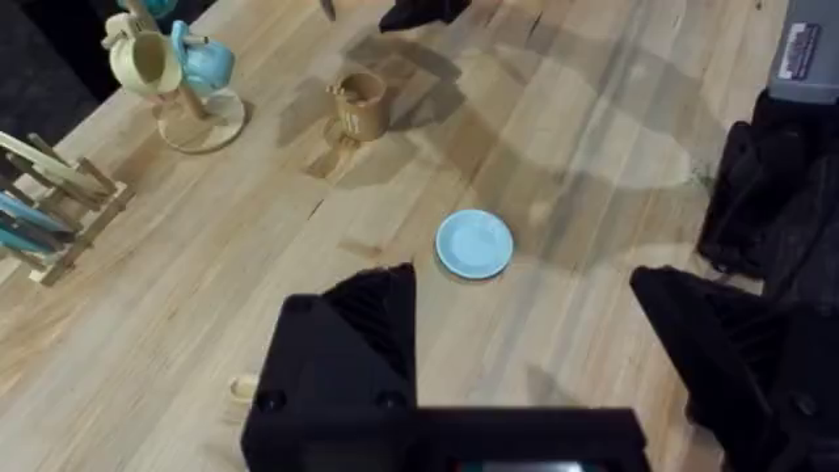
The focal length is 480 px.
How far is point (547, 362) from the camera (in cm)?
44.6
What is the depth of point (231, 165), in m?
0.547
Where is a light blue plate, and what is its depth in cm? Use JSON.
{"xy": [473, 243], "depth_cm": 49.9}
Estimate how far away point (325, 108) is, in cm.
58.8
